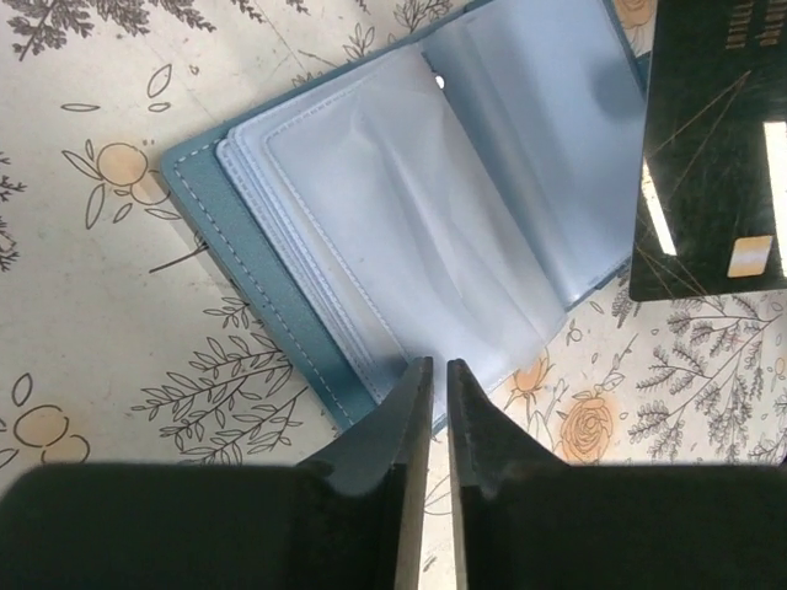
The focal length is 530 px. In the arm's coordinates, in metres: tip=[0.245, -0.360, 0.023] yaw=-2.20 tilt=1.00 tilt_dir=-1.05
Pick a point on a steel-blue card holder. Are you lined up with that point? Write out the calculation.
Steel-blue card holder: at (212, 205)
Where the gripper would land, going straight down: (436, 366)
Error right in the picture ≈ -0.059 m
Error up in the picture ≈ 0.041 m
Picture right, in the arm's axes = (cos(yaw), sin(yaw)) = (cos(-2.20), sin(-2.20)) = (-0.589, -0.808)
Picture up, in the arm's axes = (-sin(yaw), cos(yaw)) = (0.808, -0.589)
Move = error right × picture right + error up × picture up = -0.059 × (-0.589, -0.808) + 0.041 × (0.808, -0.589) = (0.068, 0.024) m
Target = tip + move = (0.245, -0.360) + (0.068, 0.024) = (0.313, -0.336) m
Length of the move = √(0.068² + 0.024²) = 0.072 m
Lined up (within 0.02 m)? 0.072 ≥ 0.02, so no
